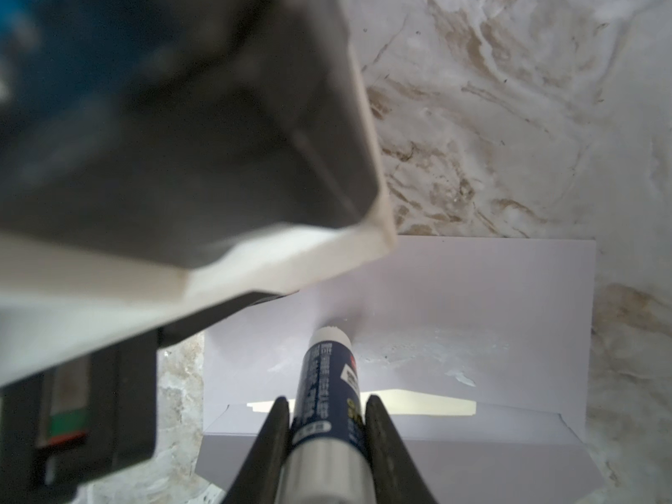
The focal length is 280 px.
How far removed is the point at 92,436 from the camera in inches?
2.48

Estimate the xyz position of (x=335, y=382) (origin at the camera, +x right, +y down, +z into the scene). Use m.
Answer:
(0.000, 0.043, 0.101)

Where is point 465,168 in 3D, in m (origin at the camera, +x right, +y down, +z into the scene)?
(0.072, -0.044, 0.161)

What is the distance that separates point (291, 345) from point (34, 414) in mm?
112

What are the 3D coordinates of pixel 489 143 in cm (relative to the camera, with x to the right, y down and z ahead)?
(8.5, -5.7, 16.1)

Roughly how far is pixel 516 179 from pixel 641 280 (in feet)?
0.294

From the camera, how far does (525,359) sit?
0.546 ft

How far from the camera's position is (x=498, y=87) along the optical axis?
0.160 metres

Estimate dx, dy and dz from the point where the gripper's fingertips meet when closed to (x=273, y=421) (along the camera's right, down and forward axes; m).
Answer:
(-0.014, -0.005, -0.015)

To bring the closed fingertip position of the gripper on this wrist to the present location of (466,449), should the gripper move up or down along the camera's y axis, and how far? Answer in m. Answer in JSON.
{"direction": "down", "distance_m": 0.057}

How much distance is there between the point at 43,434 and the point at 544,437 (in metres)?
0.223

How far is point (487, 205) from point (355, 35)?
11.6 centimetres

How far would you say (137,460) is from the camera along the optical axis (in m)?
0.068

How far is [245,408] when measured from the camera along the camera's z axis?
163 mm

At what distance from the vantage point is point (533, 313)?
0.165 metres

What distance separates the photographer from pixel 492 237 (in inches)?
6.42

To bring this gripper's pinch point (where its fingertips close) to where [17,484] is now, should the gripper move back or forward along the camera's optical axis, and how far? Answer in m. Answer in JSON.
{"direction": "back", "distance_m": 0.040}

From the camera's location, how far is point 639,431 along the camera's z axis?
17.0cm

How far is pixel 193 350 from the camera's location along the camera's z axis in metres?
0.161

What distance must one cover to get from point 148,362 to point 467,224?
0.158 meters

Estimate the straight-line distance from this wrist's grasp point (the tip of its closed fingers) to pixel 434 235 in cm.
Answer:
10.7
